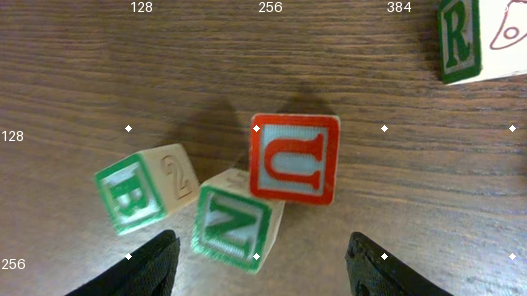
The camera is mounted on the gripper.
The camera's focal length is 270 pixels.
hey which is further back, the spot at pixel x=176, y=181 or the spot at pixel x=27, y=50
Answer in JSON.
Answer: {"result": "spot at pixel x=27, y=50"}
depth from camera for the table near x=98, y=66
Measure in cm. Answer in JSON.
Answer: {"result_cm": 14.6}
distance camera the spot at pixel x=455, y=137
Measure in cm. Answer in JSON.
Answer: {"result_cm": 10.3}
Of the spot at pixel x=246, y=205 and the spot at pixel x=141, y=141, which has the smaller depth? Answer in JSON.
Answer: {"result": "spot at pixel x=246, y=205"}
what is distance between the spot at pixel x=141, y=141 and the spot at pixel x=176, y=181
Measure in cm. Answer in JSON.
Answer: {"result_cm": 4.0}
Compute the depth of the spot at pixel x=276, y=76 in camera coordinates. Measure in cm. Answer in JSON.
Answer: {"result_cm": 12.0}
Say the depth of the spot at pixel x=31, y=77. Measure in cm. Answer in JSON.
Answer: {"result_cm": 16.1}
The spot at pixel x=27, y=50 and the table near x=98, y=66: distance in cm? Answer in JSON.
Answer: {"result_cm": 5.4}
